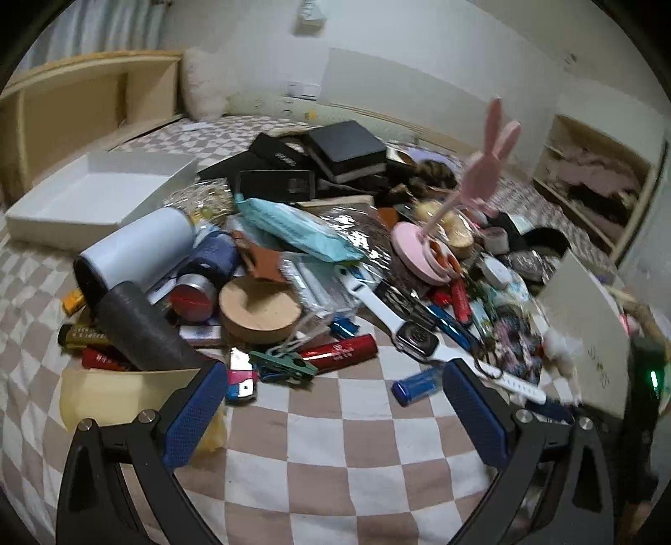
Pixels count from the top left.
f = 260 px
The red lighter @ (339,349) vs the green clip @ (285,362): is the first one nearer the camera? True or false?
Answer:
false
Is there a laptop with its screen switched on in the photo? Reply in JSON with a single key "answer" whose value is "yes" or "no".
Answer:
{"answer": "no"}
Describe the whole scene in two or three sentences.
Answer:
A large, jumbled pile of small household items is heaped on a bed with a checkered cover, with the dark jaws of a gripper in the foreground. The pile includes a watch, lighters, cylindrical containers, plastic packets and a pink item with bunny ears. Behind it are white walls and wooden shelving, with an empty white tray to the left.
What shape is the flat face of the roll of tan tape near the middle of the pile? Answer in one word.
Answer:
Round
